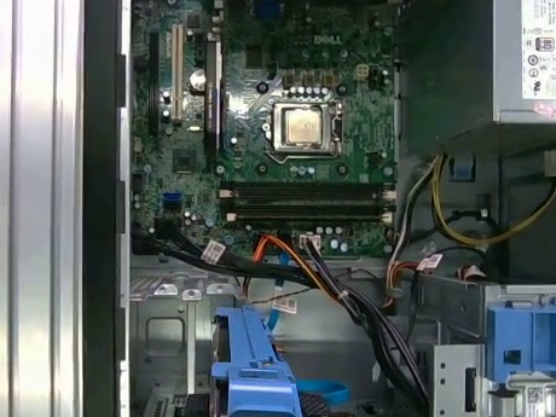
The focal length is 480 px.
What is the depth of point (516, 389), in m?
0.305
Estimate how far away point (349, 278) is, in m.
0.459
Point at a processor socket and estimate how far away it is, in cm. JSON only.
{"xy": [302, 134], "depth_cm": 44.3}
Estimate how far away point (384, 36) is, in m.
0.450
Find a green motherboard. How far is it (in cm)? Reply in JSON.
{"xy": [265, 134], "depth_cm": 44.5}
